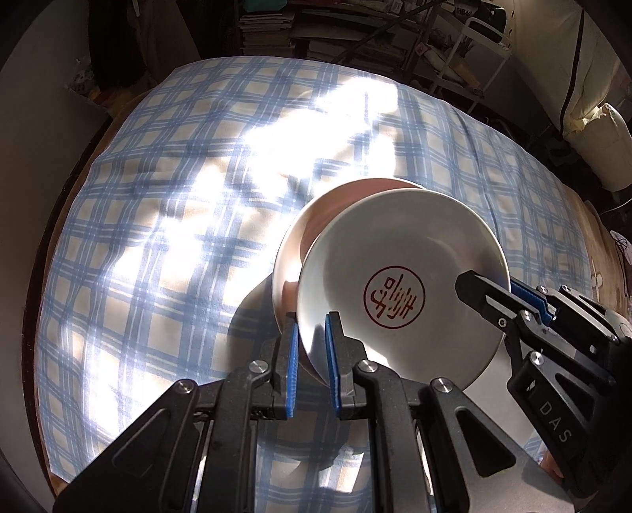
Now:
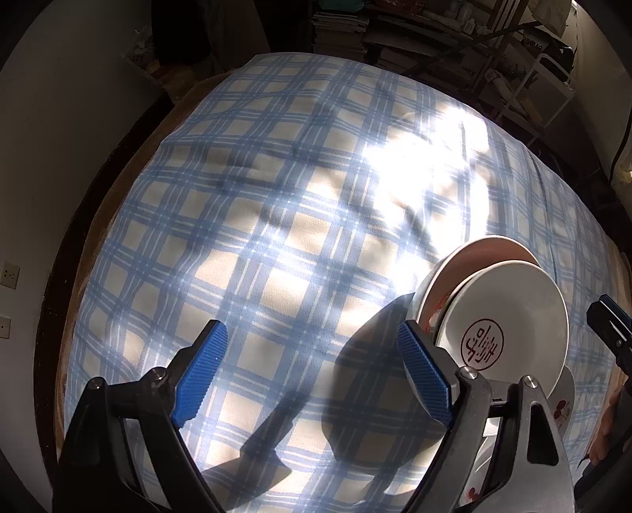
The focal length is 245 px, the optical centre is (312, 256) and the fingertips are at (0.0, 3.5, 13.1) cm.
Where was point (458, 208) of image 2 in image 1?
[353, 168]
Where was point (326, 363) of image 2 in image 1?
[219, 335]
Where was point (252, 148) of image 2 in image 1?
[156, 153]
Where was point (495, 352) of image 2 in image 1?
[415, 306]
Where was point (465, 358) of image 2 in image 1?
[372, 313]
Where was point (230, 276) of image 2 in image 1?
[139, 267]
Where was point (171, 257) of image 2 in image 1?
[99, 260]
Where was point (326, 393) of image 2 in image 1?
[224, 366]
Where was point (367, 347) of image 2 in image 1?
[258, 316]
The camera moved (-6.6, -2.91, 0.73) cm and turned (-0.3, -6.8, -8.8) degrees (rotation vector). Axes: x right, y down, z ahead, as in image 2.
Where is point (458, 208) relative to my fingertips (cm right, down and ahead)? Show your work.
In image 1: (353, 168)
Lens distortion: too large to triangulate
Depth ≈ 20.7 cm
Right of the camera ≈ 14.3 cm
Down from the camera ≈ -4.7 cm
Offset = (right, down, depth) − fingertips = (14.3, -4.7, 20.7) − (0.0, 3.5, 13.1) = (14.3, -8.2, 7.6) cm
Between the fingers? no
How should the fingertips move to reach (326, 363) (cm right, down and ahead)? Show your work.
In image 1: (219, 335)
Lens distortion: too large to triangulate
Depth ≈ 16.3 cm
Right of the camera ≈ 1.0 cm
Down from the camera ≈ 7.6 cm
Offset = (right, down, depth) − fingertips = (1.0, 7.6, 16.3) − (0.0, 3.5, 13.1) = (1.0, 4.1, 3.2) cm
Between the fingers? no
